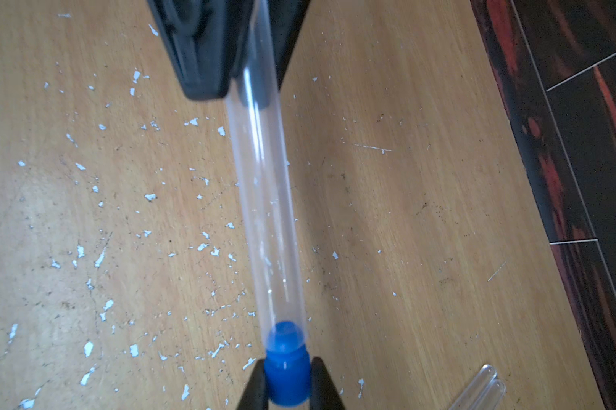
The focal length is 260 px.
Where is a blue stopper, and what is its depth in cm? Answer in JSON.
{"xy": [287, 380], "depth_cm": 8.2}
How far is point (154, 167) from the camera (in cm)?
22.0
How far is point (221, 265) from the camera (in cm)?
22.5
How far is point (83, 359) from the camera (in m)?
0.182
